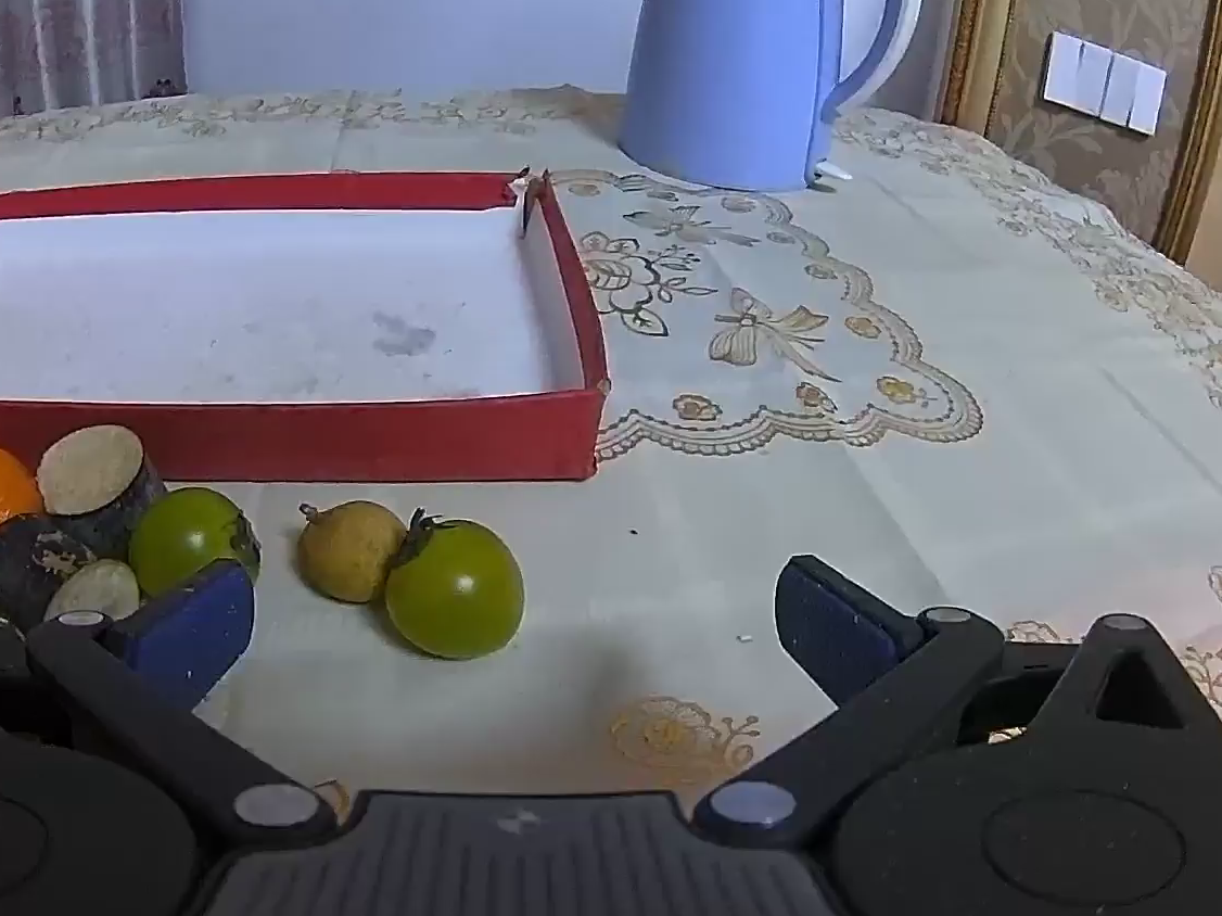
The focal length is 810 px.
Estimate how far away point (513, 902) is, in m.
0.05
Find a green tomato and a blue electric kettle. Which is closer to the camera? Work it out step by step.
Green tomato: pixel (454, 587), depth ~ 18.9 cm
Blue electric kettle: pixel (737, 92), depth ~ 50.7 cm
Depths: 18.9 < 50.7
Closer to the camera: green tomato
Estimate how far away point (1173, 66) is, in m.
0.71
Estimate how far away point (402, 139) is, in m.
0.57
